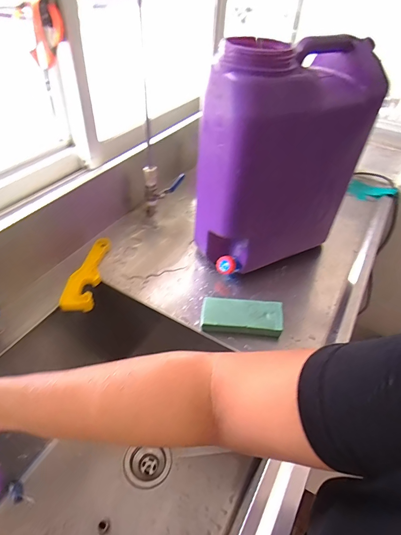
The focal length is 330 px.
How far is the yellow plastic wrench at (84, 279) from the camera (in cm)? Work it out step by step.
Opposite edges: (99, 238), (78, 311)
Real size across the view ≈ 16.4 cm
Size in pixels = sqrt((99 - 78)^2 + (311 - 238)^2) = 76 px
Distance = focal length * real size / size in pixels = 330 * 16.4 / 76 = 71.2 cm
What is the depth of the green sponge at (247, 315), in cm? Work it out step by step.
Opposite edges: (200, 313), (283, 320)
Real size across the view ≈ 16.1 cm
Size in pixels = sqrt((283 - 200)^2 + (320 - 313)^2) = 83 px
Distance = focal length * real size / size in pixels = 330 * 16.1 / 83 = 64.0 cm
